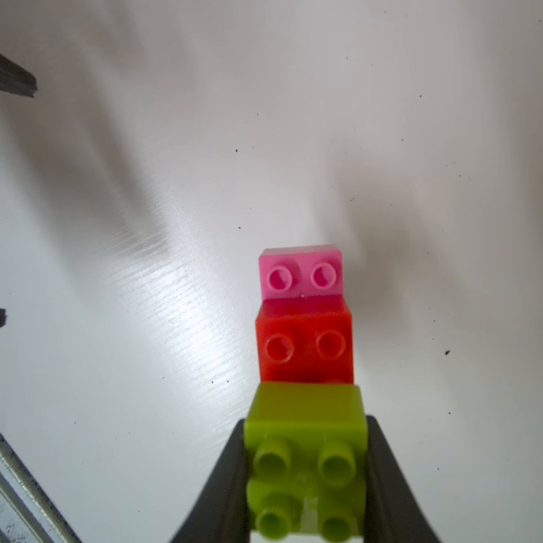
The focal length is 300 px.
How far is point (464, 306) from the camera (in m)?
0.222
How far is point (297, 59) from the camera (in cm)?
18.8
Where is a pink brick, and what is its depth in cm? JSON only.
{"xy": [301, 272], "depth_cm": 10.8}
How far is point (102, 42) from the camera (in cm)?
18.2
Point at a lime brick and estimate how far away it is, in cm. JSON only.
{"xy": [304, 431], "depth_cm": 7.8}
